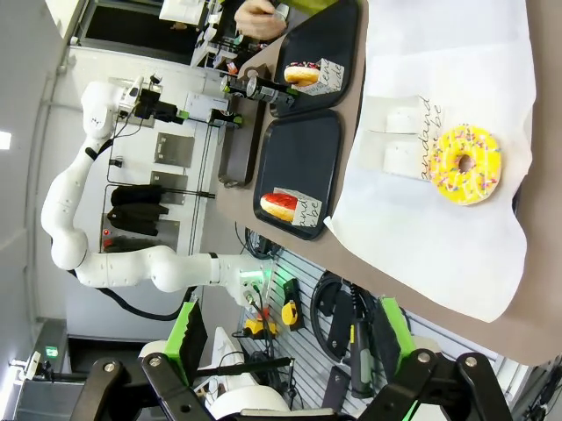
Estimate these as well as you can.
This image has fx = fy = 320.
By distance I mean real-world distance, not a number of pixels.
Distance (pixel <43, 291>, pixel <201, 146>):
7.7 feet.
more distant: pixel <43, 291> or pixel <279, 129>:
Pixel <43, 291>.
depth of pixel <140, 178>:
9.6 feet.
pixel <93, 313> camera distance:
9.7 feet.
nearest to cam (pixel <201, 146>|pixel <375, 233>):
Pixel <375, 233>.
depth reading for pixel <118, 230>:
9.5 feet.
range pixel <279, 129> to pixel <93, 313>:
10.5 feet.
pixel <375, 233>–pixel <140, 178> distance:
9.6 feet.
